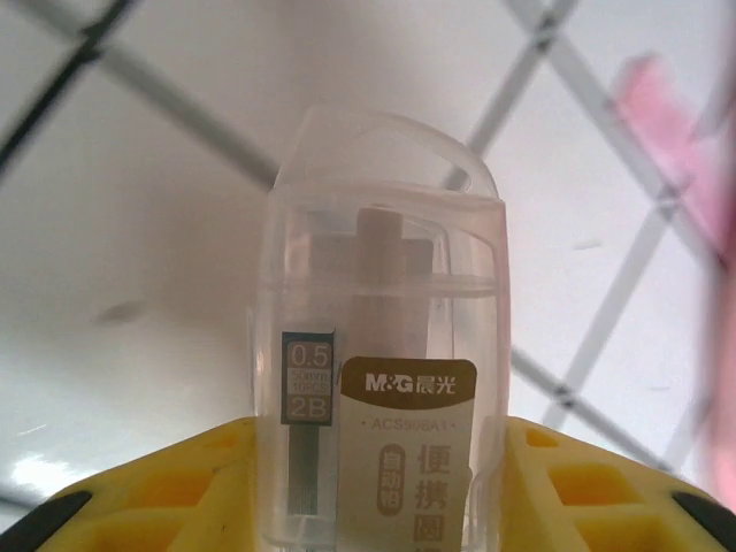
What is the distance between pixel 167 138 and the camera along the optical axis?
0.111 meters

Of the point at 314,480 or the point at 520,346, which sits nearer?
the point at 314,480

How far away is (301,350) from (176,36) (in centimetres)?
8.6

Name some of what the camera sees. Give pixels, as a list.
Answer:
- clear plastic lead case (385, 346)

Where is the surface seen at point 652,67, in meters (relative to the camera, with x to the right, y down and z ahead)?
(0.117, -0.087, 0.184)

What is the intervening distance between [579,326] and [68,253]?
0.588 feet

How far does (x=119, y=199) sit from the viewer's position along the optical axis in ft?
0.355

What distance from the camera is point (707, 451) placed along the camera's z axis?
0.247m

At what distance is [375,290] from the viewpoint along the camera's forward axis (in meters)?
0.072

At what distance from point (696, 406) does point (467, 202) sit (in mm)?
188

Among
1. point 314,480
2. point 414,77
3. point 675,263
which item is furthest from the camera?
point 675,263

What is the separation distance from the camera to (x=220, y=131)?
116mm

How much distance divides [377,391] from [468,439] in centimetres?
1.6

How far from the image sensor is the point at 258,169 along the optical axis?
0.399 feet

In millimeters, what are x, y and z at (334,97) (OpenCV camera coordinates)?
(-9, -51, 128)

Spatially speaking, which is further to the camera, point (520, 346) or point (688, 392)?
point (688, 392)

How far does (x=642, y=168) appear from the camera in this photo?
0.625 feet

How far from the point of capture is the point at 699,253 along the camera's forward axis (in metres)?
0.217
